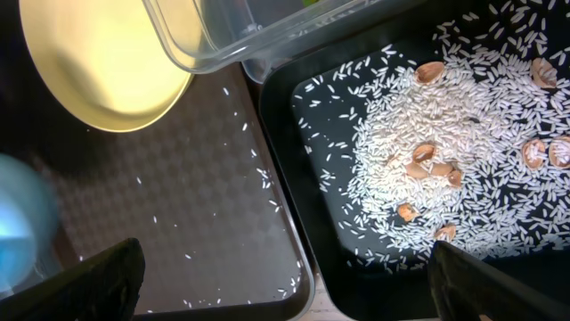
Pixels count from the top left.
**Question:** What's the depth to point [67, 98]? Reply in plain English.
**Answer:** The scene depth at point [67, 98] is 0.268 m.

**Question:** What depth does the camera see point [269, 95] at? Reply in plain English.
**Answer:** The estimated depth of point [269, 95] from the camera is 0.194 m.

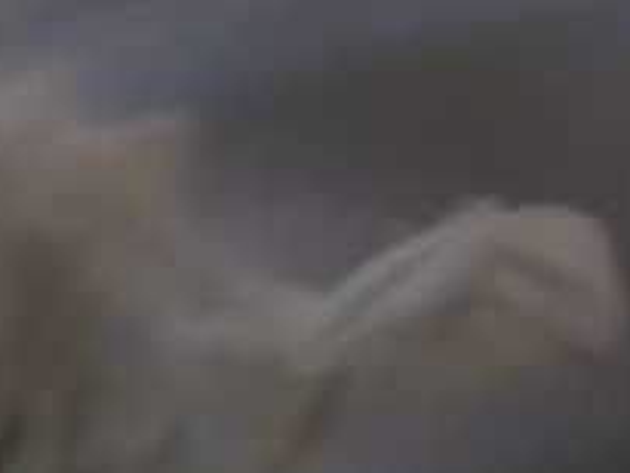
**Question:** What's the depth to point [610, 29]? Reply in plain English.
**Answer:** The scene depth at point [610, 29] is 0.236 m.

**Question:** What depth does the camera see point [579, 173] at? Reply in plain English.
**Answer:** The estimated depth of point [579, 173] from the camera is 0.232 m.

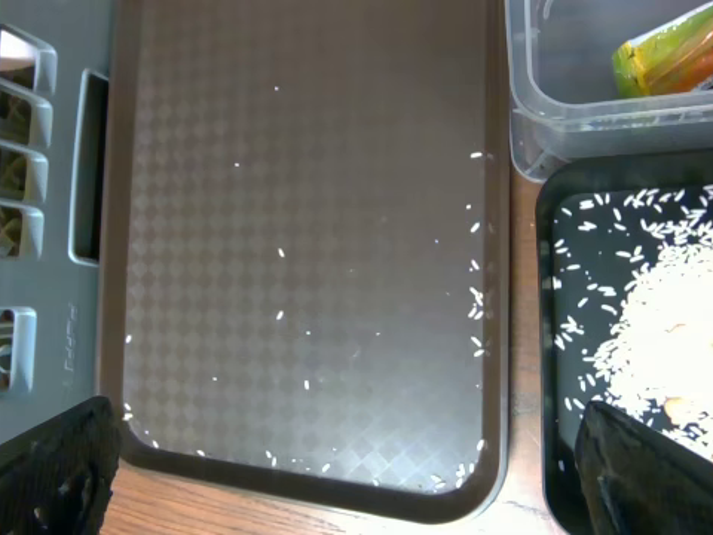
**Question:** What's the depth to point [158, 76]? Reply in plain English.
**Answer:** The scene depth at point [158, 76] is 0.372 m.

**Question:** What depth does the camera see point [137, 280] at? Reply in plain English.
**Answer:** The estimated depth of point [137, 280] from the camera is 0.369 m.

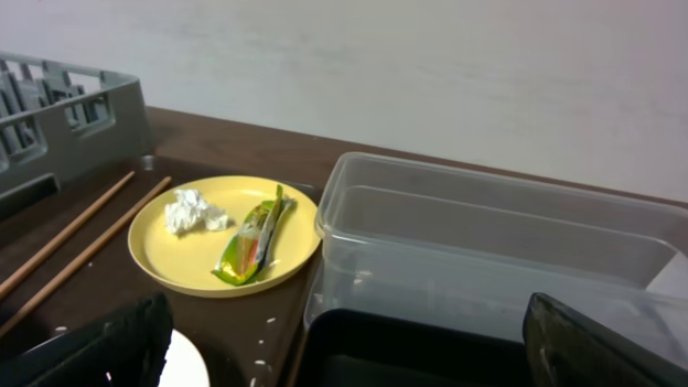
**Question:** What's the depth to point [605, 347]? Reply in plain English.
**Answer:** The scene depth at point [605, 347] is 0.068 m.

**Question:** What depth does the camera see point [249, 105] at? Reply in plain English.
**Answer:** The estimated depth of point [249, 105] from the camera is 0.622 m.

